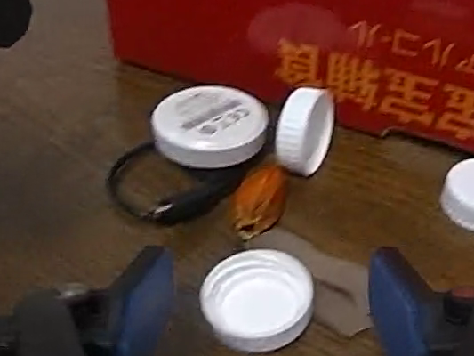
6.7 cm: is the white lid @ <258, 295> wider than that? True or false?
False.
Tell me the width of the orange dried scrap @ <258, 203> in the real world. (Unit: cm)
1.7
Give me the depth of the orange dried scrap @ <258, 203>. (Unit: cm)
20.6
